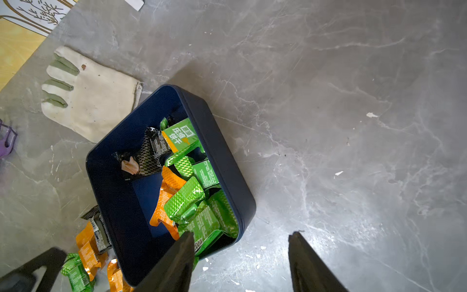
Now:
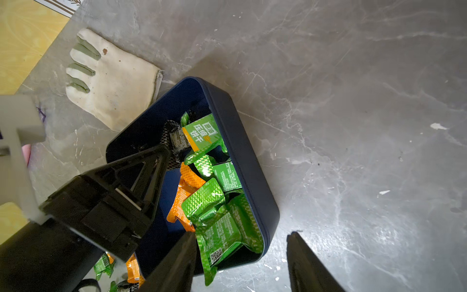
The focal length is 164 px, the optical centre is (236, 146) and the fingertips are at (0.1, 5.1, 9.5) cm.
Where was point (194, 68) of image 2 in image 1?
[171, 79]
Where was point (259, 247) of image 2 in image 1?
[236, 233]
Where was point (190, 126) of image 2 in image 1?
[169, 130]
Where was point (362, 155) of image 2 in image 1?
[318, 144]
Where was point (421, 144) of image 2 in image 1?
[361, 130]
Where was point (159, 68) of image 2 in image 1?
[138, 81]
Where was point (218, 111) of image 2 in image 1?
[193, 114]
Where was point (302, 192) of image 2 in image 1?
[273, 182]
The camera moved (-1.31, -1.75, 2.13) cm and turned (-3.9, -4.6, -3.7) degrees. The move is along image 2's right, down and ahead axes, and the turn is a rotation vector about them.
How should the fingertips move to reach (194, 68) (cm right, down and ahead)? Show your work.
Same point in image 1: (171, 79)
Lens distortion: small
Corrected for the turn = (171, 79) rotated by (3.9, 4.6, 3.7) degrees = (189, 64)
Parallax in x = 189 − 194 = -5 px, too small to triangulate
Depth by eye ≈ 24.3 cm
Right of the camera ≈ -6.2 cm
Down from the camera ≈ -10.8 cm
From the fingertips = (right, down, depth) − fingertips = (-6.2, -10.8, 24.3) − (0.1, 5.1, 9.5) = (-6.3, -15.9, 14.8) cm
Is that point where the fingertips would close? no
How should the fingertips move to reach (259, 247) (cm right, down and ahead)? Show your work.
Same point in image 1: (236, 233)
Lens distortion: small
Corrected for the turn = (236, 233) rotated by (3.9, 4.6, 3.7) degrees = (244, 220)
Parallax in y = 220 − 247 = -27 px
Pixels from centre = 220 − 146 = 74 px
Depth = (focal length × move down − pixels from centre × move ahead) ÷ parallax = (164 × (-1.75) − 74 × 2.13) ÷ (-27) = (-287 − 157.62) ÷ (-27) = -444.62 ÷ (-27) = 16.5 cm
Right of the camera ≈ 2.3 cm
Down from the camera ≈ 9.5 cm
From the fingertips = (right, down, depth) − fingertips = (2.3, 9.5, 16.5) − (0.1, 5.1, 9.5) = (2.2, 4.4, 7.0) cm
Is that point where the fingertips would close? no
